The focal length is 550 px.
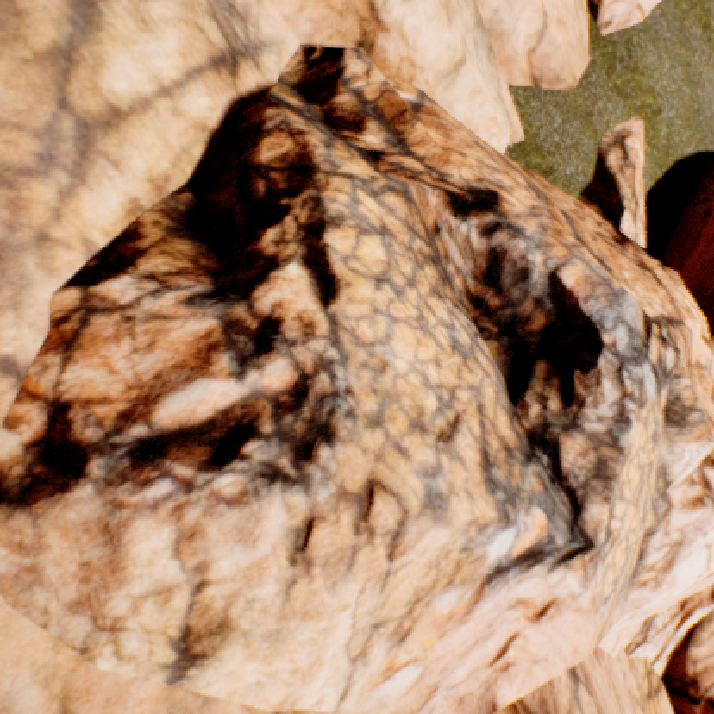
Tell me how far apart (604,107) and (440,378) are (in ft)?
25.0

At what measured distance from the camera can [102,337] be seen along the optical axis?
136 inches

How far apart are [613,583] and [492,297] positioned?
2570 millimetres

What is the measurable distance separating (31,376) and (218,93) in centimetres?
293

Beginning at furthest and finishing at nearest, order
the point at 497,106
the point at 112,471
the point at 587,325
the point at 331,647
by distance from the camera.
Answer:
the point at 497,106, the point at 587,325, the point at 331,647, the point at 112,471

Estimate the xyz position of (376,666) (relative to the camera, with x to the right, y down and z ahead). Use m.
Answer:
(0.15, 1.94, 3.61)

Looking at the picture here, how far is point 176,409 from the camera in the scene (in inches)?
128

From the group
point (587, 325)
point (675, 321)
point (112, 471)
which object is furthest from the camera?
point (675, 321)

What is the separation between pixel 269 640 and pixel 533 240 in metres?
3.61

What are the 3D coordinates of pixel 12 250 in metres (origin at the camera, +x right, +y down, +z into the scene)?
(-2.01, -0.64, 3.42)

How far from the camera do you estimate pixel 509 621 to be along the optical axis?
395 centimetres

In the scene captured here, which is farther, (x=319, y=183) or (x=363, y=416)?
(x=319, y=183)

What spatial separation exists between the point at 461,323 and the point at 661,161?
753cm

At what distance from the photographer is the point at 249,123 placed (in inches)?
185

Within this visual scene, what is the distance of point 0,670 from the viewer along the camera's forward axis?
2.97 meters

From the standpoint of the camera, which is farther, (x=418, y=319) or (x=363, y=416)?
(x=418, y=319)

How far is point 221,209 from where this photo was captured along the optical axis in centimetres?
420

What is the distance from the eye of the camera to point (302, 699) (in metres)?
3.48

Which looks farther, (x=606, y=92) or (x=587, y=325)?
(x=606, y=92)

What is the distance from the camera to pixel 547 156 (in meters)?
8.46

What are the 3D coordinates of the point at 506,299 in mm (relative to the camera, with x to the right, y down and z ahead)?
(1343, -527, 4787)

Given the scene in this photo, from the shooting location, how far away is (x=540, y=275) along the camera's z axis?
4642 millimetres

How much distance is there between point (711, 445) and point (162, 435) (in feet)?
17.7
